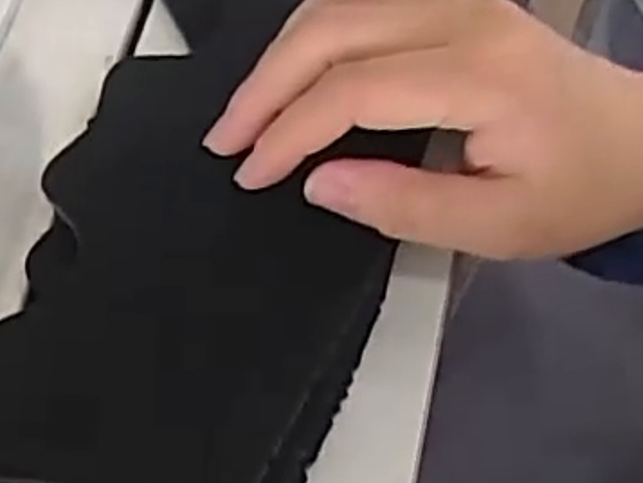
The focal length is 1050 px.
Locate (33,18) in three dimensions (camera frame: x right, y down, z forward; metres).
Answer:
(-0.097, -0.075, 0.343)

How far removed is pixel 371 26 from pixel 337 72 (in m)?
0.017

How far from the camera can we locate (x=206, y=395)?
279 mm

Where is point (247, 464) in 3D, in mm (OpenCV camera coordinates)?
(-19, 58, 271)

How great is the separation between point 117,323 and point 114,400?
0.023 meters

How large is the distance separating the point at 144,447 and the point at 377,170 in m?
0.098

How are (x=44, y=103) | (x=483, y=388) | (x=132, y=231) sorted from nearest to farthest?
1. (x=132, y=231)
2. (x=44, y=103)
3. (x=483, y=388)

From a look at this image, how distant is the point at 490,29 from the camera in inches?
11.37

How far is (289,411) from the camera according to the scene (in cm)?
27.8

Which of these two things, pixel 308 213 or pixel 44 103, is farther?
pixel 44 103

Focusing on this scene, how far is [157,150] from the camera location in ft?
1.028

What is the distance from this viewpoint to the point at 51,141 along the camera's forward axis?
0.326m

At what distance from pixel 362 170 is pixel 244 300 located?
4.9cm

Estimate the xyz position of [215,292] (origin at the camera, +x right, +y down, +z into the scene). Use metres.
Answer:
(-0.030, 0.014, 0.293)

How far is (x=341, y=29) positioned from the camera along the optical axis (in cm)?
28.9

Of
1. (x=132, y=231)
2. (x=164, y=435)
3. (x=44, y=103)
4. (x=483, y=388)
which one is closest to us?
(x=164, y=435)

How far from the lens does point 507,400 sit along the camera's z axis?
434 millimetres

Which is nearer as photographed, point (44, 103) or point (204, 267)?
point (204, 267)

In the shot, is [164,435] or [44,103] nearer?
[164,435]

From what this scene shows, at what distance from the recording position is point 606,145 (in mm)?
297

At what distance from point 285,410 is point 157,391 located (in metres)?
0.034

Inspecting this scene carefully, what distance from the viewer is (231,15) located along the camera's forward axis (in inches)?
13.00

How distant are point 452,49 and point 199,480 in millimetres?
131
